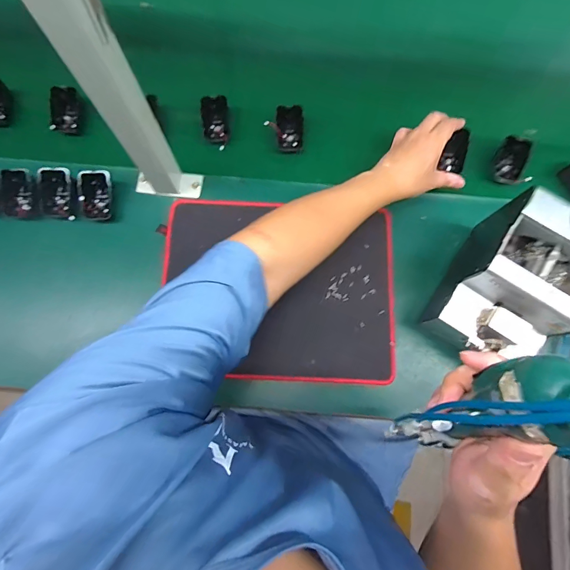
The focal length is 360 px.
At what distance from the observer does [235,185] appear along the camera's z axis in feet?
1.954

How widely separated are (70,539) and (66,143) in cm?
59.0

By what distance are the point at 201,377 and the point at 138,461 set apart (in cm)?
8.6

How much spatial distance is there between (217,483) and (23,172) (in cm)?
53.0

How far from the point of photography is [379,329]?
529 millimetres

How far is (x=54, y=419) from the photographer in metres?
0.214

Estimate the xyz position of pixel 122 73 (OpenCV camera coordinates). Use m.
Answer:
(-0.163, -0.212, 0.364)

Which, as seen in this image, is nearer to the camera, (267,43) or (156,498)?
(156,498)

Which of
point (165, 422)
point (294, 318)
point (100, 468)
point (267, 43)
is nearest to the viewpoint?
point (100, 468)

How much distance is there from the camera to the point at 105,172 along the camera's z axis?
0.538m

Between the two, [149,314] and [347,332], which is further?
[347,332]

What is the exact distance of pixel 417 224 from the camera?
1.867ft

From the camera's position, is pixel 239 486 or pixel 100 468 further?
pixel 239 486

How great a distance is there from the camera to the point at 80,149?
1.945ft

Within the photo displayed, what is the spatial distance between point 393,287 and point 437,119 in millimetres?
244

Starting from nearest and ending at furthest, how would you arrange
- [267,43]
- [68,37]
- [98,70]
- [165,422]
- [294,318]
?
[165,422], [68,37], [98,70], [294,318], [267,43]

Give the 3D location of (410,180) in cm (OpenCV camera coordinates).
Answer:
(17.0, -14.2, 49.4)

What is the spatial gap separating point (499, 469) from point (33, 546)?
0.869ft

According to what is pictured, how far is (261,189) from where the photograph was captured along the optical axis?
61.1 centimetres

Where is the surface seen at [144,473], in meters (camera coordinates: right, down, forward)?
(-0.086, 0.116, 0.223)

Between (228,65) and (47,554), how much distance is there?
94.0cm

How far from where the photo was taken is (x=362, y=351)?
0.522 m

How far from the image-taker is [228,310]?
13.48 inches
